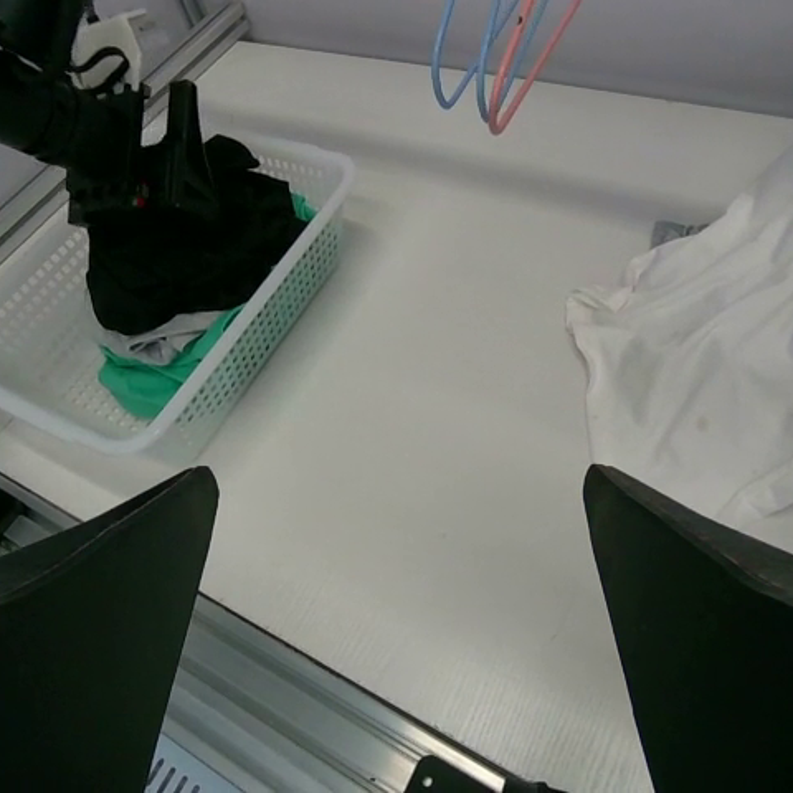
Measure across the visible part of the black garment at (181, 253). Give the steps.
Actual span ≈ 20.8 cm
Edges: (97, 316), (279, 182)
Span in the image = √((279 - 97)² + (316 - 182)²) = 226 px
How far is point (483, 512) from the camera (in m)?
0.501
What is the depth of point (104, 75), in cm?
45.0
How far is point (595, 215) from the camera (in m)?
0.654
